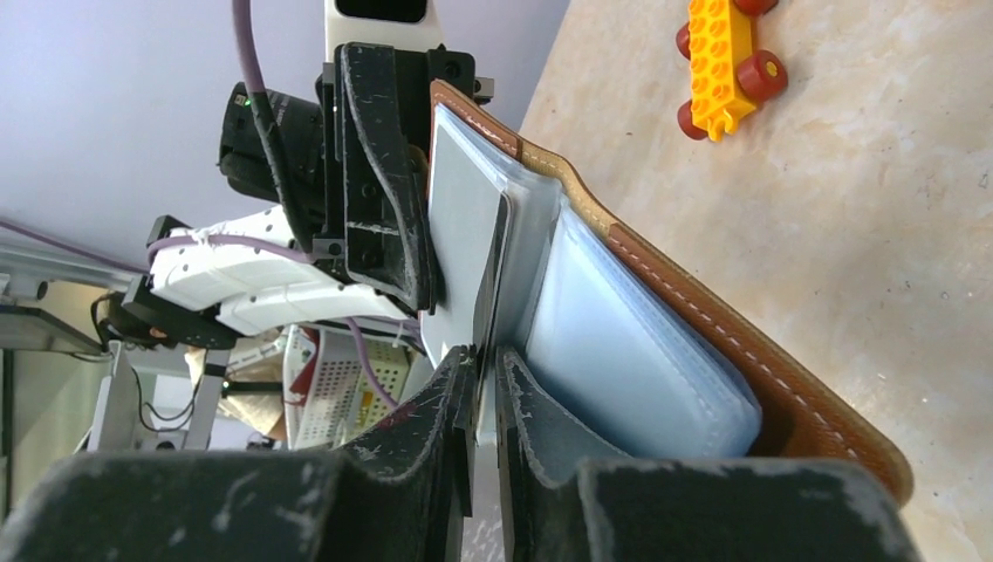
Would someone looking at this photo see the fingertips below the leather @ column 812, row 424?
No.
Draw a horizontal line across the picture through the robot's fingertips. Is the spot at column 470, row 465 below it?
Yes.
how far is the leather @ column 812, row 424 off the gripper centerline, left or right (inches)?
That's 1.8 inches right.
